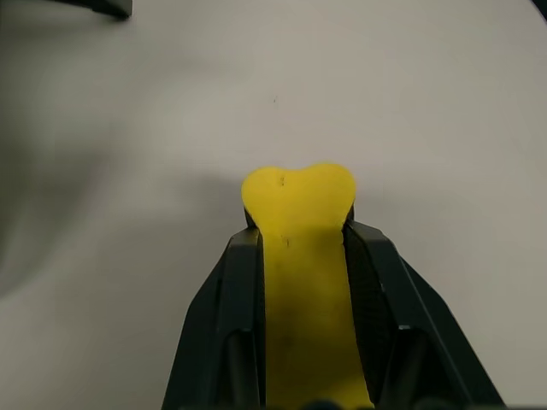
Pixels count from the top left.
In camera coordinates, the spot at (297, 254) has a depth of 0.091 meters.
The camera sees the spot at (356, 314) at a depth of 0.082 meters.
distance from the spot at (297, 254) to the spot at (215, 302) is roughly 0.030 meters
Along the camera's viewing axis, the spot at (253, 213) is 0.098 meters out.
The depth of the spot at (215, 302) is 0.068 meters.
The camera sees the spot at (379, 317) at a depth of 0.067 meters.
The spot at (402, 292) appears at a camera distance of 0.066 meters.
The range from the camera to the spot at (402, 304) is 0.064 meters.
